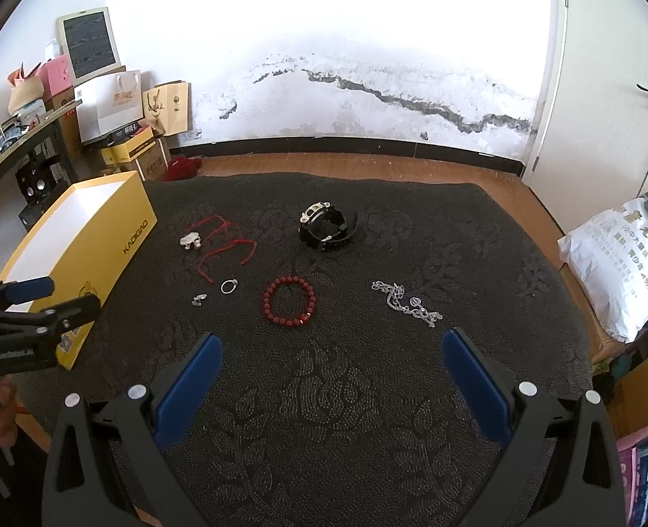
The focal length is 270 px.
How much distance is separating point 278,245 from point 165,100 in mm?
1549

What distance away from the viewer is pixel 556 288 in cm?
29.2

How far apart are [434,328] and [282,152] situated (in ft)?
5.207

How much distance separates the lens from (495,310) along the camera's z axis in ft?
0.916

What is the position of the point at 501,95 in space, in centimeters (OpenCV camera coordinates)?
(105.9, -101.4, 111.9)

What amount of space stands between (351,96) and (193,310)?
4.808ft

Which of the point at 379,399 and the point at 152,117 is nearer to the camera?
the point at 379,399

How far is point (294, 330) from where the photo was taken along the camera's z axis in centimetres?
27.7

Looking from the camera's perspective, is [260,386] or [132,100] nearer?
[260,386]

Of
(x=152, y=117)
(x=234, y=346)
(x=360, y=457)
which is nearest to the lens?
(x=360, y=457)

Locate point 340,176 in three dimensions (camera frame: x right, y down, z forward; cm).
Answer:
(8.8, -45.8, 137.6)

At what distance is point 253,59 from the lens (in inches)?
46.16

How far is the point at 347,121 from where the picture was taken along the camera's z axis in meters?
1.428

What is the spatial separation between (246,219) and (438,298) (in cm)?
30.3

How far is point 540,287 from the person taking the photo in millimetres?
296

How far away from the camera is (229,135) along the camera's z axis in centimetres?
153.9

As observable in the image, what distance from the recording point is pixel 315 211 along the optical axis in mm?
347
